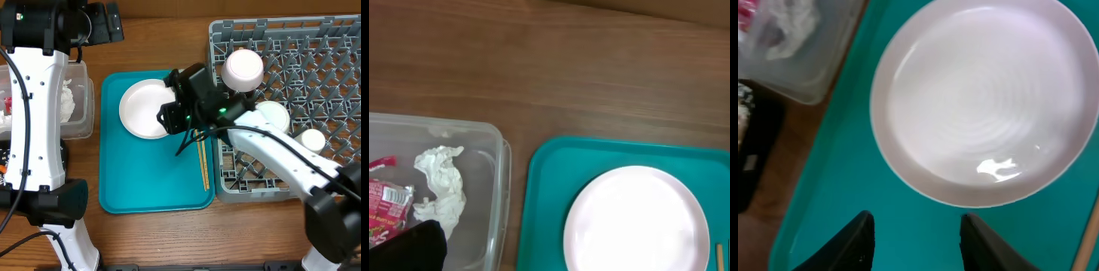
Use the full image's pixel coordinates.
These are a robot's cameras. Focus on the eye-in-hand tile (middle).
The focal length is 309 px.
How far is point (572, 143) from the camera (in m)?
0.42
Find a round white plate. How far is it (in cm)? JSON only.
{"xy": [636, 232], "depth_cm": 40.3}
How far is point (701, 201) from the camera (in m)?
0.42
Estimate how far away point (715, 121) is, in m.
0.45
